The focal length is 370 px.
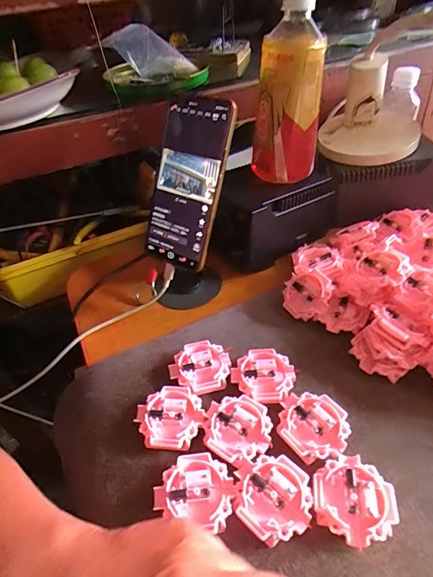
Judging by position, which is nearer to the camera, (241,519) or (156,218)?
(241,519)

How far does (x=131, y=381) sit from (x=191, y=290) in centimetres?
13.7

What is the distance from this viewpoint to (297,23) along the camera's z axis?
0.36m

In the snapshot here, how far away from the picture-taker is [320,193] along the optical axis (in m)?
0.45

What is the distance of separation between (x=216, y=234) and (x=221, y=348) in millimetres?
166

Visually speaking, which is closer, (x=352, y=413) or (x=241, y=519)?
(x=241, y=519)

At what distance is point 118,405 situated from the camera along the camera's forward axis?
327 mm

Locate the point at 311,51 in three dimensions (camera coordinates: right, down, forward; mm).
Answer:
(95, -238, 367)

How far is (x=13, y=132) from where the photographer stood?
0.38m

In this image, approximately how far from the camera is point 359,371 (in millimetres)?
337

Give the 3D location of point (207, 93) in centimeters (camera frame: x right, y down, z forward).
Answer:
(-1.1, -24.4, 45.8)

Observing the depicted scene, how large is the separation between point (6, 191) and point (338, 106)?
1.620 feet

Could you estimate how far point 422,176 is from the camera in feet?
1.54

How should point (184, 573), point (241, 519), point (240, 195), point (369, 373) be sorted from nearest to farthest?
point (184, 573) < point (241, 519) < point (369, 373) < point (240, 195)

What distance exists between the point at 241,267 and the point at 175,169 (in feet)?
0.46

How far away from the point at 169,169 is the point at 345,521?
0.33m

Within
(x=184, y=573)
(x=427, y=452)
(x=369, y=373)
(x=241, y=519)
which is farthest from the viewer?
(x=369, y=373)

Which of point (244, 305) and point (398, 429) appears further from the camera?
point (244, 305)

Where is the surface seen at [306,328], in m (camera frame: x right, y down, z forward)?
(0.095, 0.042, 0.384)

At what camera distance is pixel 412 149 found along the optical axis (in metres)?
0.48

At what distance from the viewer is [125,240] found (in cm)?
53.8

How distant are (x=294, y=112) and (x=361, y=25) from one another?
41.4 cm

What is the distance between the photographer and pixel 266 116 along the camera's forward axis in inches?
16.24
